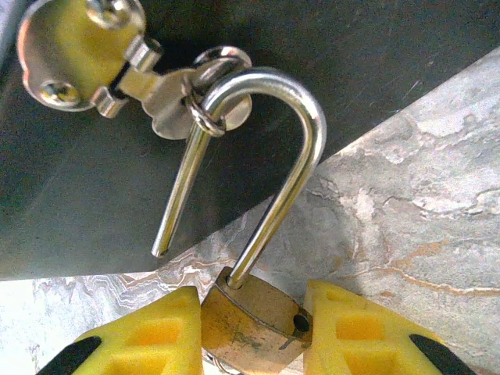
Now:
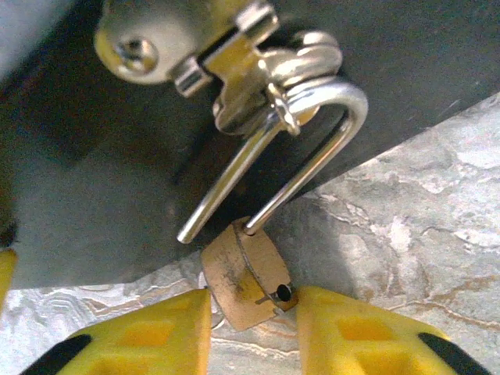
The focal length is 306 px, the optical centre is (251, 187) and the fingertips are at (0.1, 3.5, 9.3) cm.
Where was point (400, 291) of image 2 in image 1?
[363, 258]
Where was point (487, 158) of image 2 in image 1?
[444, 126]
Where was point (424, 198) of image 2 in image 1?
[386, 169]
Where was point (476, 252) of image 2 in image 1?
[431, 219]
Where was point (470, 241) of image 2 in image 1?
[426, 208]
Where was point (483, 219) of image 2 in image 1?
[439, 187]
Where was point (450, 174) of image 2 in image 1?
[410, 144]
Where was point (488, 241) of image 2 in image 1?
[442, 207]
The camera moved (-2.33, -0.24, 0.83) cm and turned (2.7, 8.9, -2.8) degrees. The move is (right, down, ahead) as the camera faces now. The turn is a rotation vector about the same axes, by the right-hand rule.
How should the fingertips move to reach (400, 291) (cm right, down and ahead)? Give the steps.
Match in image 1: (363, 258)
Lens distortion: small
Corrected for the turn = (363, 258) rotated by (-2.7, -8.9, 2.8) degrees = (309, 274)
Parallax in x = 309 - 400 = -91 px
Pixels from centre = 309 - 251 = 58 px
Depth = (focal length · move right - pixels from centre · move ahead) / parallax = (306 · (-2.33) - 58 · 0.83) / (-91) = (-712.98 - 48.14) / (-91) = -761.12 / (-91) = 8.4 cm
Right of the camera = (x - centre x) · depth / focal length = (400 - 251) · 8.4 / 306 = 4.1 cm
Down from the camera = (y - centre y) · depth / focal length = (291 - 187) · 8.4 / 306 = 2.9 cm
From the fingertips = (right, down, depth) - fingertips = (4.1, 2.9, 8.4) - (0.1, 3.5, 9.3) = (4.0, -0.6, -0.9) cm
Is that point where the fingertips would close? maybe
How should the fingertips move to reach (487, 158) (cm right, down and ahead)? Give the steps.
Match in image 1: (444, 126)
Lens distortion: small
Corrected for the turn = (444, 126) rotated by (-2.7, -8.9, 2.8) degrees = (384, 153)
Parallax in x = 384 - 487 = -103 px
Pixels from centre = 384 - 251 = 133 px
Depth = (focal length · move right - pixels from centre · move ahead) / parallax = (306 · (-2.33) - 133 · 0.83) / (-103) = (-712.98 - 110.39) / (-103) = -823.37 / (-103) = 8.0 cm
Right of the camera = (x - centre x) · depth / focal length = (487 - 251) · 8.0 / 306 = 6.2 cm
Down from the camera = (y - centre y) · depth / focal length = (158 - 187) · 8.0 / 306 = -0.8 cm
From the fingertips = (right, down, depth) - fingertips = (6.2, -0.8, 8.0) - (0.1, 3.5, 9.3) = (6.1, -4.3, -1.3) cm
Is that point where the fingertips would close? no
